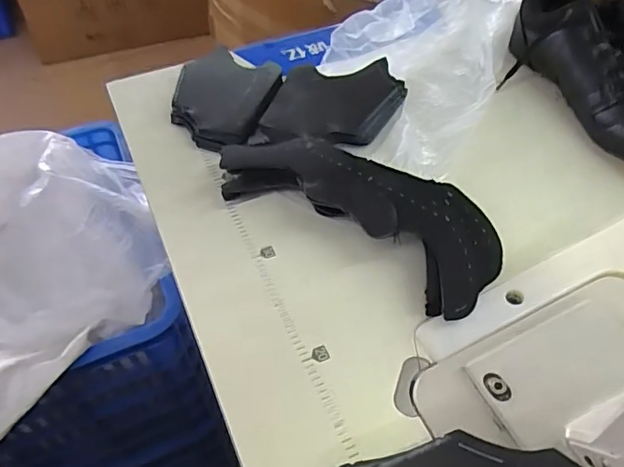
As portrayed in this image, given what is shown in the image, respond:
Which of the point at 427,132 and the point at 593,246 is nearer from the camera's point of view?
the point at 593,246

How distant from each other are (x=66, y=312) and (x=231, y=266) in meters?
0.27

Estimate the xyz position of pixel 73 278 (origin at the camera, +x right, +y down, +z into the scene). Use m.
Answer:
(-0.282, 0.054, 0.625)

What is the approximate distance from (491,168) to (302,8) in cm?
62.7

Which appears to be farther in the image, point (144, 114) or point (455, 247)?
point (144, 114)

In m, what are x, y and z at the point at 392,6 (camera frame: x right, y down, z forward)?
(0.085, -0.242, 0.562)

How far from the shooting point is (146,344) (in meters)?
0.58

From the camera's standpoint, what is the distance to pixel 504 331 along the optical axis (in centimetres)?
35.8

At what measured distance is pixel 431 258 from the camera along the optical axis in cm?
38.4

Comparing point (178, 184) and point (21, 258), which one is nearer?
point (178, 184)

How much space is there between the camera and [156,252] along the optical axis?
2.025 feet

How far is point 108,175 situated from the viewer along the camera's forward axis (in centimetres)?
65.2

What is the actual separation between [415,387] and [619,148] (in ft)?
0.96

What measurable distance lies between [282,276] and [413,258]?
0.334 ft

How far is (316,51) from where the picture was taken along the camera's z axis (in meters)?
0.62

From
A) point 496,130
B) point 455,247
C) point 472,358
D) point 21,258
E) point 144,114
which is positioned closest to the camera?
point 472,358

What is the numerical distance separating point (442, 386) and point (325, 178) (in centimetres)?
17.3

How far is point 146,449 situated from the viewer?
73.9cm

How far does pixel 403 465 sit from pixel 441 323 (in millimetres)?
110

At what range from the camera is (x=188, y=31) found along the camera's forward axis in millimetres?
1970

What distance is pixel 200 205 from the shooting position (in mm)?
456

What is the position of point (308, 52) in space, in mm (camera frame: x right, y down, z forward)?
(-4, -212, 619)

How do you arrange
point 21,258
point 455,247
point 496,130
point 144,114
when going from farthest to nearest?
point 21,258 > point 144,114 > point 496,130 > point 455,247
